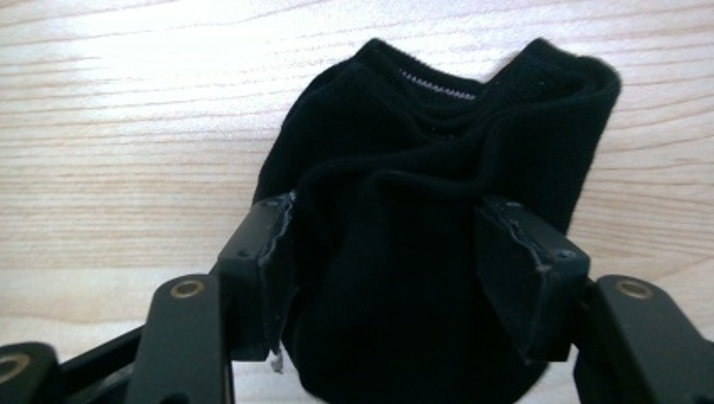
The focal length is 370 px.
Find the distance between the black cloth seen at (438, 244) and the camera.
94mm.
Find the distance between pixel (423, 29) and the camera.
105mm.
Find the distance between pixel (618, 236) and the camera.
113mm.
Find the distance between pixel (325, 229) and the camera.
95mm.
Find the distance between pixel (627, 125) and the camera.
107mm.
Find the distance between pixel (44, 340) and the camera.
125mm.
